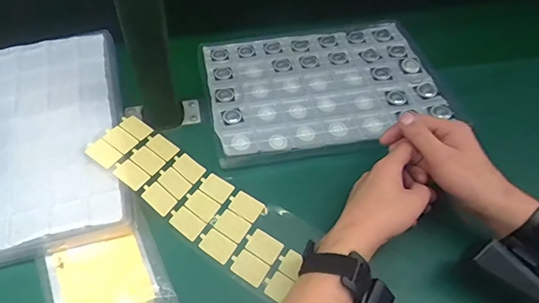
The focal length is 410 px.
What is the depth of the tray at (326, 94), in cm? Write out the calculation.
Edge pixels: (210, 107), (433, 74)
Real size ≈ 31.5 cm
Size in the image = sqrt((433 - 210)^2 + (107 - 74)^2) = 225 px
Depth = focal length * real size / size in the image = 410 * 31.5 / 225 = 57.4 cm
